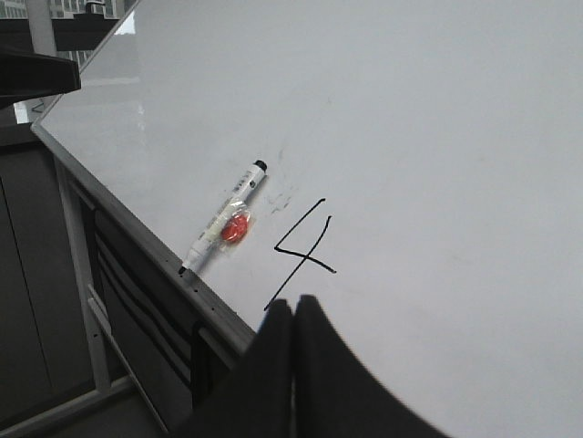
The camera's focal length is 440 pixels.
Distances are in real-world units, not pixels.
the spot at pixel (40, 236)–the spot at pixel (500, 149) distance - 1031mm.
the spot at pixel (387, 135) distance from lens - 386mm.
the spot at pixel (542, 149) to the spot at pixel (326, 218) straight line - 166mm.
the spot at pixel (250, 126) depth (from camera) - 500mm.
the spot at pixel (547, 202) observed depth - 288mm.
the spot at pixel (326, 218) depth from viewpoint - 377mm.
